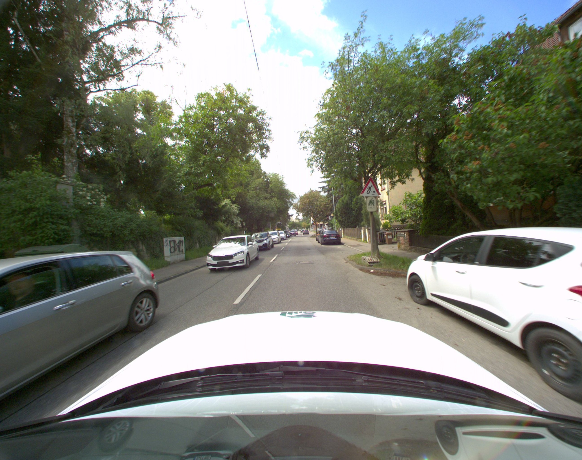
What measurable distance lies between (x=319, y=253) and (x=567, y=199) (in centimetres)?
1034

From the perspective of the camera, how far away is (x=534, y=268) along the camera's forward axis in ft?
7.53

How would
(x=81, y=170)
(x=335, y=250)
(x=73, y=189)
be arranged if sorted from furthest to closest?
(x=335, y=250)
(x=81, y=170)
(x=73, y=189)

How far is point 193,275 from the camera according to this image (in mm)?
8883

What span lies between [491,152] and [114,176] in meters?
15.3

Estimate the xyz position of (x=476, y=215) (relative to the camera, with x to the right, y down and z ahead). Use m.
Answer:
(6.91, -0.50, 8.28)

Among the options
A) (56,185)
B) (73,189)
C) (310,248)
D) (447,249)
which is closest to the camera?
(447,249)

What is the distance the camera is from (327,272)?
7.59m

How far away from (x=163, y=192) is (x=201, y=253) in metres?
5.16

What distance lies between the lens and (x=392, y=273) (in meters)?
6.97

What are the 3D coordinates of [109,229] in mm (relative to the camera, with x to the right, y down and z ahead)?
(-7994, 22, 9396)

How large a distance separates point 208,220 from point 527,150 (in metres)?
23.9

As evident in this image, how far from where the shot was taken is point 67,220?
794 centimetres

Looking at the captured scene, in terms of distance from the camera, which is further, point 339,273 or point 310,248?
point 310,248

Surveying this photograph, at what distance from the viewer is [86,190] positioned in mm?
9501

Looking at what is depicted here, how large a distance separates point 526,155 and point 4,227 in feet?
48.6

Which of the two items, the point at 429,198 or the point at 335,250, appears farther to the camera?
the point at 335,250

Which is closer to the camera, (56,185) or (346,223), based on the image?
(56,185)

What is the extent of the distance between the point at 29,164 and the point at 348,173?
1570 centimetres

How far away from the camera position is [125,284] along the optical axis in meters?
3.43

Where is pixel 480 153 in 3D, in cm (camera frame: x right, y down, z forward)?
(358, -144, 421)

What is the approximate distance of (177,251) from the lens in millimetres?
12498

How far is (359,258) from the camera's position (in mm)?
9252
